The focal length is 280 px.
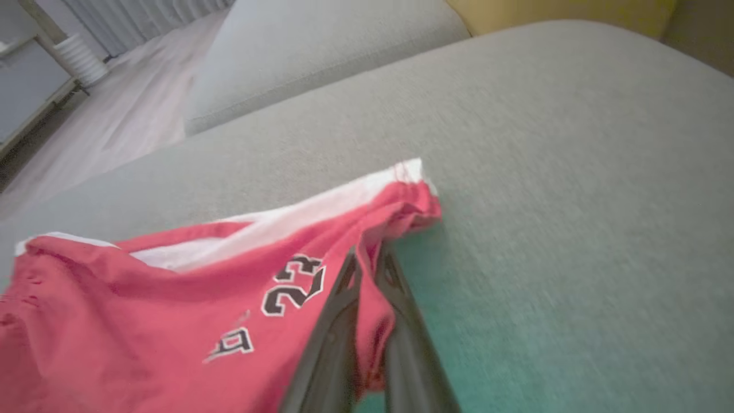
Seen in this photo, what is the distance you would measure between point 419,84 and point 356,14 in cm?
34.2

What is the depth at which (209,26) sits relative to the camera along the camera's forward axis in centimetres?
245.6

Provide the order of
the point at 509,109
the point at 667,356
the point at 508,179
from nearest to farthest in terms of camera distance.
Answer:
the point at 667,356 < the point at 508,179 < the point at 509,109

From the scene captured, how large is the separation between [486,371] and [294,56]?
53.2 centimetres

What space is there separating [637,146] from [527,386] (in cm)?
16.8

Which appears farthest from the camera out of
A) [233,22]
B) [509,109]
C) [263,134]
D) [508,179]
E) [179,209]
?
[233,22]

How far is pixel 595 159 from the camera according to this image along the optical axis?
0.17 m

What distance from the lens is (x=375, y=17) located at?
18.90 inches

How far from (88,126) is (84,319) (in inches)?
94.68

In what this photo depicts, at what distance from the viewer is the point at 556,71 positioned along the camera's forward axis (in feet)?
0.79

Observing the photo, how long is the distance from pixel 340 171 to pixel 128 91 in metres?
2.59

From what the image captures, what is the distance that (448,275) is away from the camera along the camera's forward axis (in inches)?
6.07

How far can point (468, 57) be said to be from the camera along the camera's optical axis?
0.29m

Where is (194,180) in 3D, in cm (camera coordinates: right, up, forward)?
(-16.5, 4.7, 26.7)

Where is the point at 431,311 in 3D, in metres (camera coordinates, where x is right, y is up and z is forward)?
(0.033, -0.042, 0.147)

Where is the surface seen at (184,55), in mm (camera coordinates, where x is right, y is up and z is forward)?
(-1378, 1310, 2067)

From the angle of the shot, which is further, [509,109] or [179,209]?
[179,209]

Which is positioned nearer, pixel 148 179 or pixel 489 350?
pixel 489 350

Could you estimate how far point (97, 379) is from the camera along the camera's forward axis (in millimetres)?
129

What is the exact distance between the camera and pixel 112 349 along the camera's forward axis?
0.459ft

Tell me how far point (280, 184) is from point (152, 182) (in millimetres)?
168

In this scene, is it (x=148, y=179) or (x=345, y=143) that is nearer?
(x=345, y=143)

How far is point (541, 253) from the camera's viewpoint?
149 millimetres
